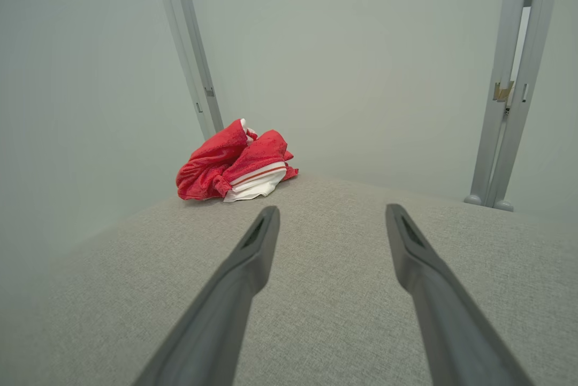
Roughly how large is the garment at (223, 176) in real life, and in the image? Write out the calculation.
Actual size: about 19.0 cm
Edges: (192, 198), (281, 136)
Size in the image = sqrt((281 - 192)^2 + (198 - 136)^2) = 108 px
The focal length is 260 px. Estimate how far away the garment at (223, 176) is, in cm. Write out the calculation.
Distance from the camera = focal length * actual size / size in the image = 260 * 19.0 / 108 = 45.7 cm
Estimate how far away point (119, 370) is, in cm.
21.8
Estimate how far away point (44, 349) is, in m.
0.247
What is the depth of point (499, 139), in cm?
57.7
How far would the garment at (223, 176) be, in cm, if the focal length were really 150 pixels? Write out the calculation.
Distance from the camera = focal length * actual size / size in the image = 150 * 19.0 / 108 = 26.4 cm
